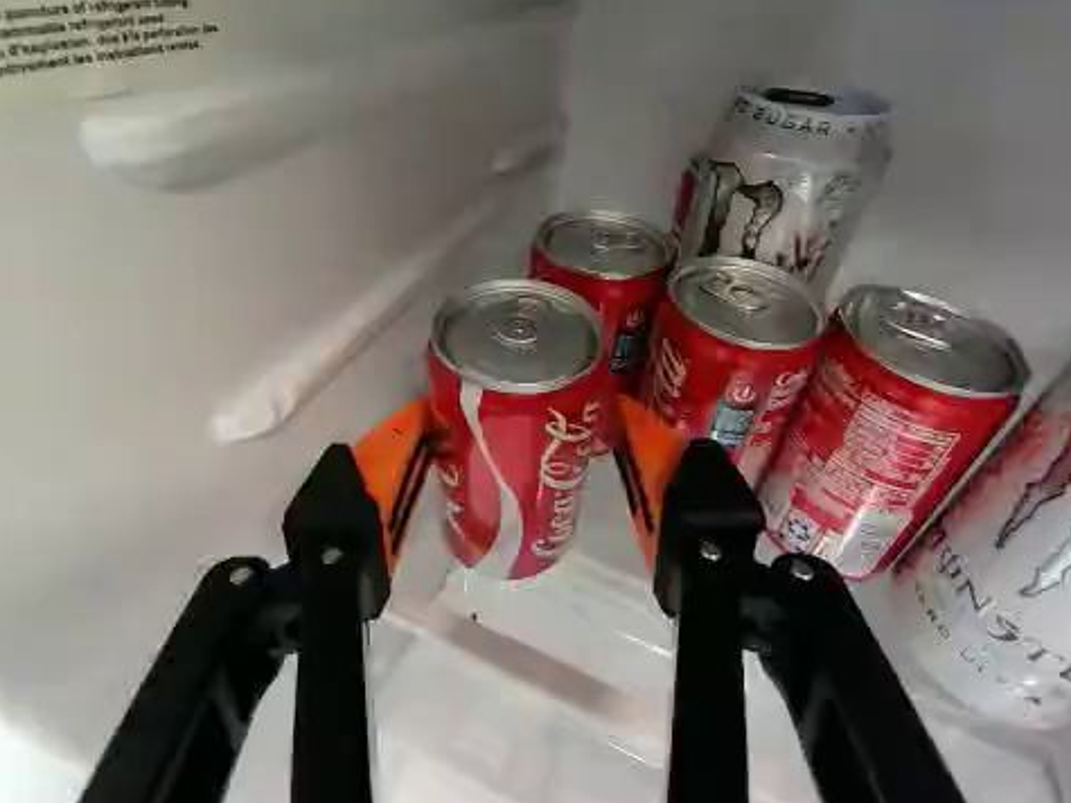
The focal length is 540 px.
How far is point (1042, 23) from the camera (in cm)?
23.7
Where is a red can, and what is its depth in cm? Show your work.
Location: (517, 434)
Edge pixels: (438, 429), (603, 429)
Size in pixels = 603 - 438 = 165 px
Real size ≈ 5.2 cm
Depth = focal length × real size / size in pixels = 540 × 5.2 / 165 = 17.0 cm
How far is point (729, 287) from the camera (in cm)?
18.8
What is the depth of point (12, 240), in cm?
9.7
